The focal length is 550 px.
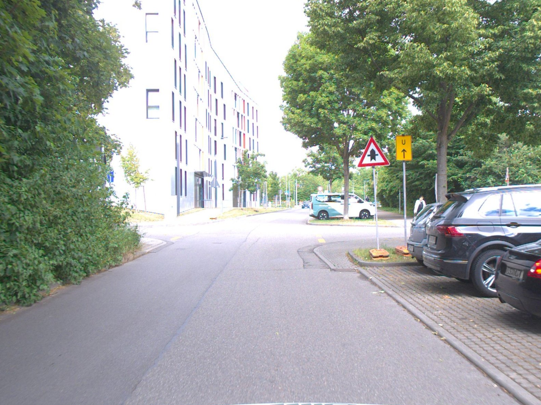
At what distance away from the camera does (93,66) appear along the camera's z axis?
10049 millimetres

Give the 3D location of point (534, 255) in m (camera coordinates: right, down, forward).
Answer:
(3.05, 0.59, 6.32)

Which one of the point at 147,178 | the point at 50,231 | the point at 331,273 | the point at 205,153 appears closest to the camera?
the point at 50,231

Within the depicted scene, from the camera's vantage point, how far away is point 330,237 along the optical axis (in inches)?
913

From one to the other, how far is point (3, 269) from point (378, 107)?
1123 inches

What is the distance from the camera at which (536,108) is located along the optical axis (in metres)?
14.9

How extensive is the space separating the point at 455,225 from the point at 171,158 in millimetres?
36289

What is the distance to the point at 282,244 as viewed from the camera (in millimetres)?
19825

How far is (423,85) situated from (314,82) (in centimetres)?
2120

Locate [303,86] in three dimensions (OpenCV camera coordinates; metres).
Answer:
(2.06, -6.80, 33.96)

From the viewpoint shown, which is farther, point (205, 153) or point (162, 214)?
point (205, 153)

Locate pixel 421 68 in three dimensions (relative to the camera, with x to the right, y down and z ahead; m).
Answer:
(3.16, -2.67, 11.50)

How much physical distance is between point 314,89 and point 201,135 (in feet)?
97.1

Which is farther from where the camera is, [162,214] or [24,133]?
[162,214]

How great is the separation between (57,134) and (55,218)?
4.36 feet

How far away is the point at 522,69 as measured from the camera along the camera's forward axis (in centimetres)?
1260

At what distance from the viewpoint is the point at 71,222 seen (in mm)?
9212

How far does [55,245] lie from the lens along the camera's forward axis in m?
8.45

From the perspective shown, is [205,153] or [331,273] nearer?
[331,273]

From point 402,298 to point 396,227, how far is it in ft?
68.6

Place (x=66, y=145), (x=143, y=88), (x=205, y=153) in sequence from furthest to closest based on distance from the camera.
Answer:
1. (x=205, y=153)
2. (x=143, y=88)
3. (x=66, y=145)

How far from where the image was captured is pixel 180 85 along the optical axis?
4850 centimetres

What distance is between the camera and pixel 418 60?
11.2 metres
